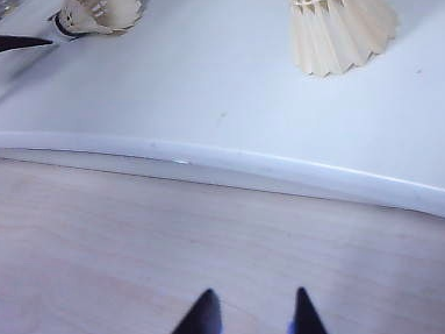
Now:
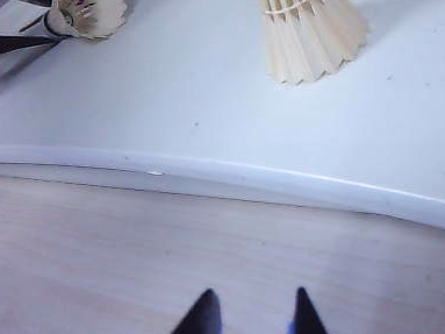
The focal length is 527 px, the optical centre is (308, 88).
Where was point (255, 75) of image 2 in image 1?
[281, 66]
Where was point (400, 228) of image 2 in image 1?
[427, 224]
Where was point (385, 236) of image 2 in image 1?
[411, 231]
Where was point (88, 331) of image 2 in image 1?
[115, 316]
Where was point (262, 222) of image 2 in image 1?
[286, 214]
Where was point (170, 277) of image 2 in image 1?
[195, 265]
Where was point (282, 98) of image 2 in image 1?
[310, 90]
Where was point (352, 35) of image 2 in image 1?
[381, 27]
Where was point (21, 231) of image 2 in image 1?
[49, 216]
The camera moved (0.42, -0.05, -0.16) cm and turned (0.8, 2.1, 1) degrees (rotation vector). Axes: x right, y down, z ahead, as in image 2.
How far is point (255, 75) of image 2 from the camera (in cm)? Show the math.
In image 1: (281, 66)
Lens distortion: small
Without the rotation = (281, 66) rotated by (-0.8, -2.1, -1) degrees = (261, 74)
Disparity in x = 261 − 255 = 6 px, too small to triangulate
Depth by eye ≈ 31.0 cm
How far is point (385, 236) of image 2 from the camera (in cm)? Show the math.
In image 1: (411, 231)
Lens distortion: small
Without the rotation = (411, 231) rotated by (-0.8, -2.1, -1) degrees = (394, 236)
Disparity in x = 394 − 385 = 9 px, too small to triangulate
Depth by eye ≈ 25.6 cm
